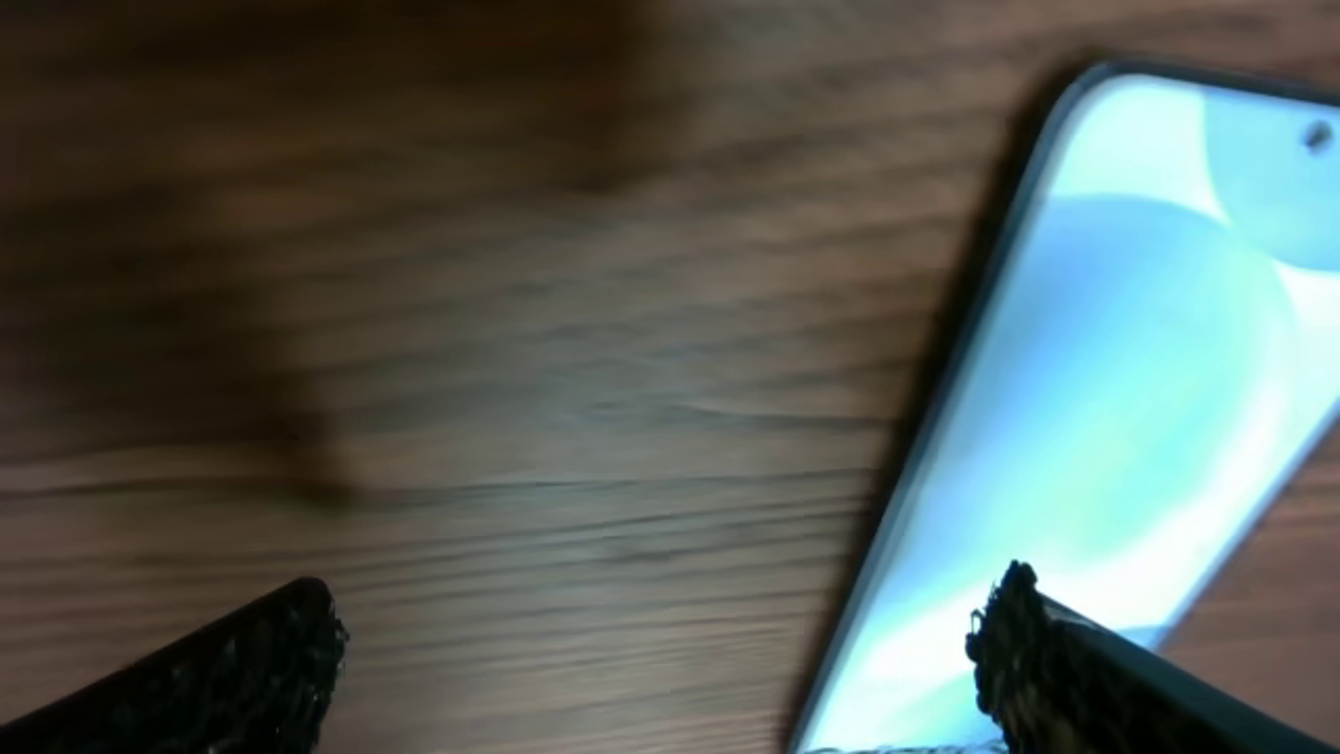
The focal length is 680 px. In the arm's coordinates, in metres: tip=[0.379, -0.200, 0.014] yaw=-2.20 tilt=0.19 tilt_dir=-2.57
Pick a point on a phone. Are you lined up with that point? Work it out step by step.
Phone: at (1133, 409)
Going straight down, the gripper lands at: (644, 518)
Gap right in the image ≈ 0.079 m
Gap up in the image ≈ 0.019 m
Image right, in the arm's axes = (cos(yaw), sin(yaw)) = (cos(-2.20), sin(-2.20)) = (-0.589, -0.808)
Image up, in the arm's axes = (-sin(yaw), cos(yaw)) = (0.808, -0.589)
Move = gap right × image right + gap up × image up = 0.079 × (-0.589, -0.808) + 0.019 × (0.808, -0.589) = (-0.031, -0.075) m
Goal = tip + move = (0.379, -0.200) + (-0.031, -0.075) = (0.348, -0.275) m
Distance to move = √((-0.031)² + (-0.075)²) = 0.081 m
Lined up (within 0.02 m)? 0.081 ≥ 0.02, so no
